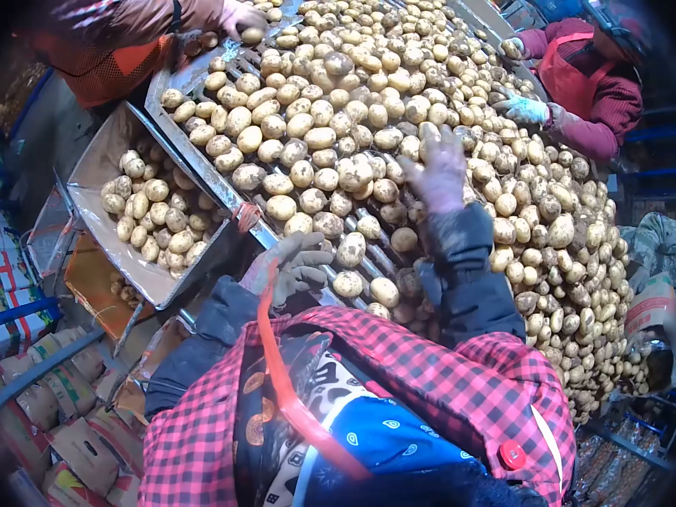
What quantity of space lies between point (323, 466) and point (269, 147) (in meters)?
0.464

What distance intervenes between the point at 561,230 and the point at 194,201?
797 millimetres

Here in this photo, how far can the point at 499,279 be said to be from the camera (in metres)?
0.335

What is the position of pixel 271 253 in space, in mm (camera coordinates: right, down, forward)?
(-91, 0, 351)

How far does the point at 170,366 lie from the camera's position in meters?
0.281

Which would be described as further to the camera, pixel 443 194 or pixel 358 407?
pixel 443 194

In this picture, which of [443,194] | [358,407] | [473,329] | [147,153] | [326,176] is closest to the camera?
[358,407]

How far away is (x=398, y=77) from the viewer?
467 millimetres

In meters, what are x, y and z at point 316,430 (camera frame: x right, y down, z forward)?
(-0.011, 0.085, 0.105)

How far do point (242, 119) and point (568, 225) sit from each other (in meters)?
0.675

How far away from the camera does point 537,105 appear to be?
1.469 ft

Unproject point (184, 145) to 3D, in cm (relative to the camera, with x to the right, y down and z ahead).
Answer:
(-28.5, -20.2, 39.2)

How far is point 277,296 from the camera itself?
0.381 m

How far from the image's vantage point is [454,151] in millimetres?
367

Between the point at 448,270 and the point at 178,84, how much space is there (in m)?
0.692

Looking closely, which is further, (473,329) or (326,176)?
(326,176)

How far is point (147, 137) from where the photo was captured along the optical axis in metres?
0.473

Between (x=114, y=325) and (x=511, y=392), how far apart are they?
4.350 ft

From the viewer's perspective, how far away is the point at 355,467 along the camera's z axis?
0.097 m

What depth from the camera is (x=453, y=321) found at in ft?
1.130

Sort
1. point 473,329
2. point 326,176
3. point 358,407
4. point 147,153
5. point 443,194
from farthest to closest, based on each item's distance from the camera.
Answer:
point 147,153, point 326,176, point 443,194, point 473,329, point 358,407

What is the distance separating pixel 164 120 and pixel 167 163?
165mm
